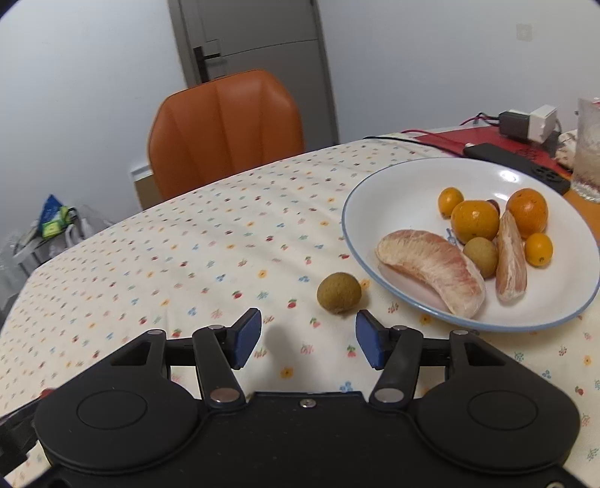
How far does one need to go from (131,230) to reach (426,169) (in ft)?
1.223

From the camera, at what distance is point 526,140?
384 millimetres

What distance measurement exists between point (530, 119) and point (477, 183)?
0.945 feet

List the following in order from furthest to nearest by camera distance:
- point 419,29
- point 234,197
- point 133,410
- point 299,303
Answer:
point 419,29
point 234,197
point 299,303
point 133,410

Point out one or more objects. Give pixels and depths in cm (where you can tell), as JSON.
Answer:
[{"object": "phone", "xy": [514, 161], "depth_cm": 30.1}, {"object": "glass", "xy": [589, 146]}, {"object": "small brown round fruit", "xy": [338, 293], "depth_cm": 16.9}, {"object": "white plate", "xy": [375, 195], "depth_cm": 23.2}]

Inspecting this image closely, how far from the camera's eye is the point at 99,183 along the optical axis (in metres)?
1.425

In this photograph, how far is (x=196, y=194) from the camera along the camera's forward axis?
1.258 ft

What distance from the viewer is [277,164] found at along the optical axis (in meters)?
0.419

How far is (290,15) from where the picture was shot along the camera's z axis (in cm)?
128.9

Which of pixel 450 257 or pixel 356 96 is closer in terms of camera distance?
pixel 450 257

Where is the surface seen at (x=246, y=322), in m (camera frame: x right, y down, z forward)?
(-0.027, 0.032, 0.116)

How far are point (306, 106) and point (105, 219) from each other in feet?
4.877

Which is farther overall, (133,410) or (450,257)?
(450,257)

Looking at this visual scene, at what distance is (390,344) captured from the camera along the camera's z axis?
9.1 centimetres

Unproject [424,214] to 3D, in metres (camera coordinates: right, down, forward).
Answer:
(0.105, -0.030, 0.236)

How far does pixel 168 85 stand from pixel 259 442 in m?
1.809

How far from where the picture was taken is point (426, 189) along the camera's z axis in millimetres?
247

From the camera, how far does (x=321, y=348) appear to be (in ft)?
0.526
